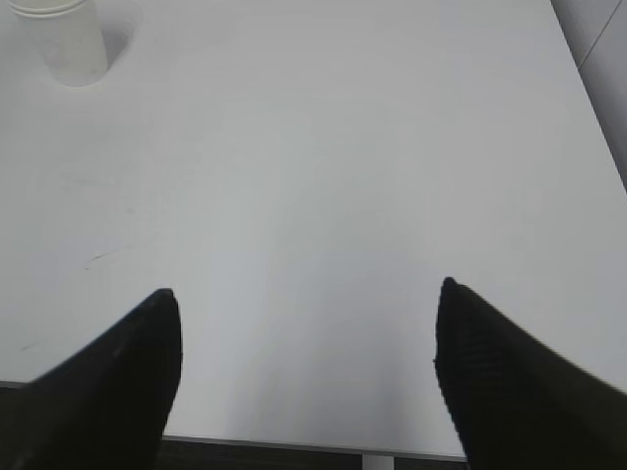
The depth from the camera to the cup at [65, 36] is 42 centimetres.
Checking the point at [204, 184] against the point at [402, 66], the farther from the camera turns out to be the point at [402, 66].
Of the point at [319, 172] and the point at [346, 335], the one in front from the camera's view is the point at [346, 335].
